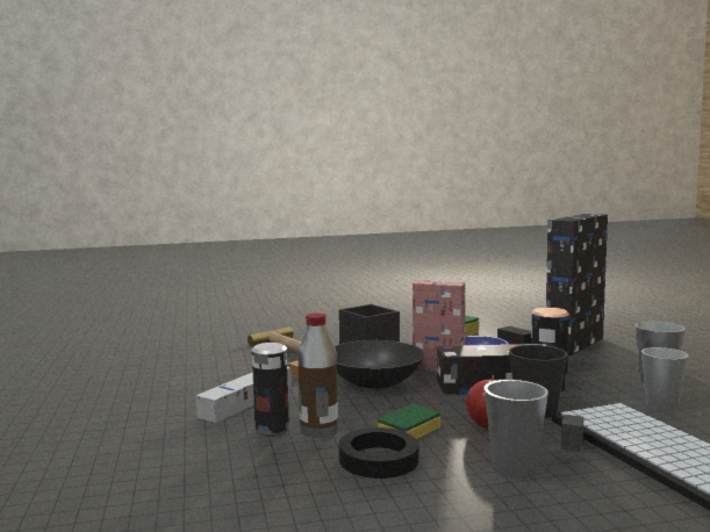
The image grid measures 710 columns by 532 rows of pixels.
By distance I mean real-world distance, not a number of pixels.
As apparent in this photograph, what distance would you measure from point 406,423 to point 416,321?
344 mm

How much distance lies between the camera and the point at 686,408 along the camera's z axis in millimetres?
1083

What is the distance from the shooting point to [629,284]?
7.047 feet

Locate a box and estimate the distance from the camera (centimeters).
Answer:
(578, 274), 136.6 centimeters

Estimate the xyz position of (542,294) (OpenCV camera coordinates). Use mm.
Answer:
(565, 86, 2005)

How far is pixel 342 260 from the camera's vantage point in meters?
2.79

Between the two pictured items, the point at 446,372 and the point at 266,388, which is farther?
the point at 446,372

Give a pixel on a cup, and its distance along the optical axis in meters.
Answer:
[540, 369], 1.021 meters

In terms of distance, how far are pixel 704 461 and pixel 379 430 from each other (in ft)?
1.37

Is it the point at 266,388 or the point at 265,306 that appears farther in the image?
the point at 265,306

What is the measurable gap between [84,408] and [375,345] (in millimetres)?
559

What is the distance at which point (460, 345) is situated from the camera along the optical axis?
125.3cm

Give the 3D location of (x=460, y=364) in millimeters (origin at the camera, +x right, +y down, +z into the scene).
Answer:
(184, 171, 1146)

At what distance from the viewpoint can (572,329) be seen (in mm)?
1368

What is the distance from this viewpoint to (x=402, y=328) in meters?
1.62

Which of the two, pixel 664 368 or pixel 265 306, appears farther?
pixel 265 306

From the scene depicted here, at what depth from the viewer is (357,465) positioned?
85.3 cm

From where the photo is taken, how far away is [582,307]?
55.08 inches

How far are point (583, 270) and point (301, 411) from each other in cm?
72.2
